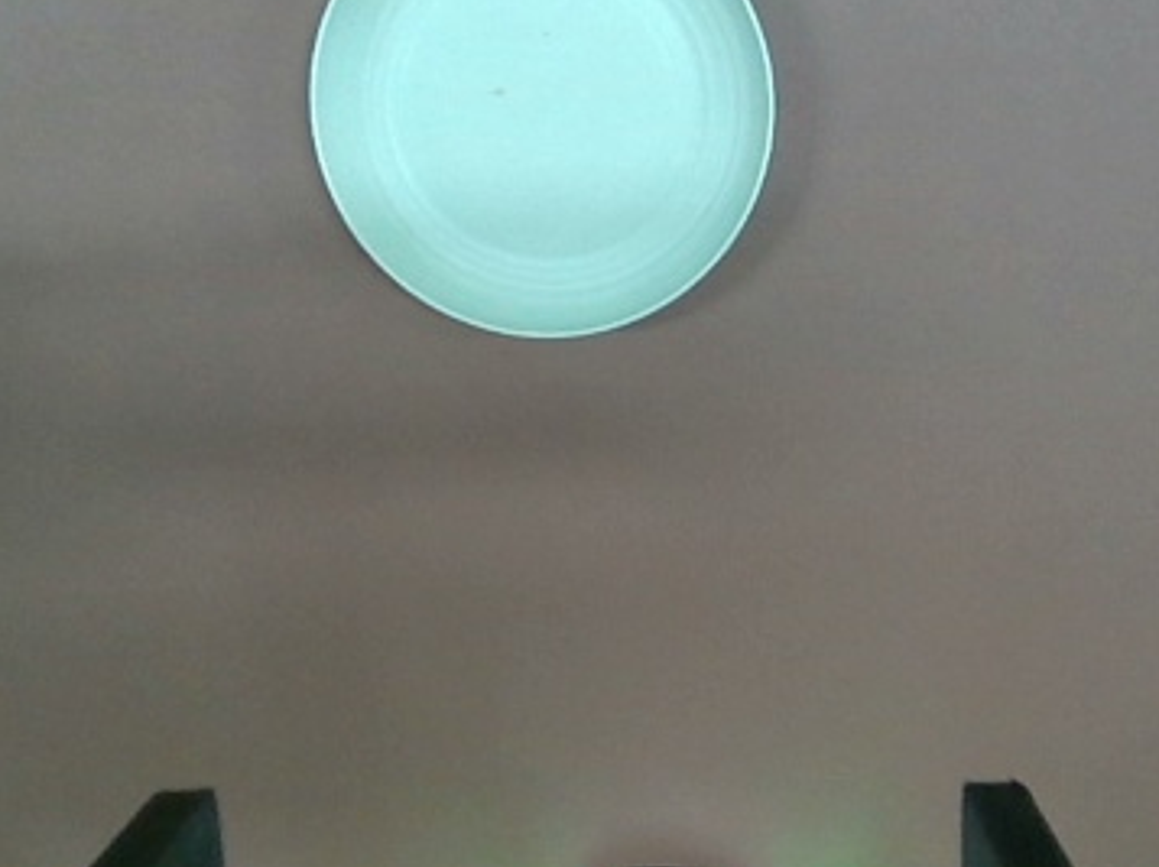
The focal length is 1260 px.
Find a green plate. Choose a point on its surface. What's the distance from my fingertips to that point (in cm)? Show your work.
Where the fingertips would meet: pixel (593, 806), depth ≈ 16.4 cm
Green plate: pixel (543, 108), depth ≈ 62.3 cm
Forward = object depth − fingertip depth = 62.3 − 16.4 = 45.9 cm
Right of the fingertips ≈ -5.5 cm
Down from the fingertips ≈ -17.9 cm
Straight-line distance = √(forward² + right² + down²) = √(45.9² + (-5.5)² + (-17.9)²) = 49.6 cm
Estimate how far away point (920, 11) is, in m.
0.608
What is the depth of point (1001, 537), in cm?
68.0
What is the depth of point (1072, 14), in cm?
60.5
